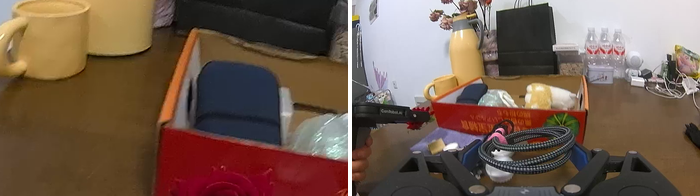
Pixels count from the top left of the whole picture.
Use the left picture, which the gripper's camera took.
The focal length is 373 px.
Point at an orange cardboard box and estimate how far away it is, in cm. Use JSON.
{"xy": [337, 177], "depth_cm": 22.3}
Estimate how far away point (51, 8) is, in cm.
41.5
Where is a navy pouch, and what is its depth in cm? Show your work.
Location: (240, 104)
Opposite edges: (195, 95), (280, 107)
Apparent size = √((280 − 195)² + (107 − 95)²) = 86 px
Real size ≈ 6.9 cm
Distance = focal length × real size ÷ apparent size = 373 × 6.9 ÷ 86 = 29.9 cm
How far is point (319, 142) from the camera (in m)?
0.27
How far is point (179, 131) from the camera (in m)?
0.21
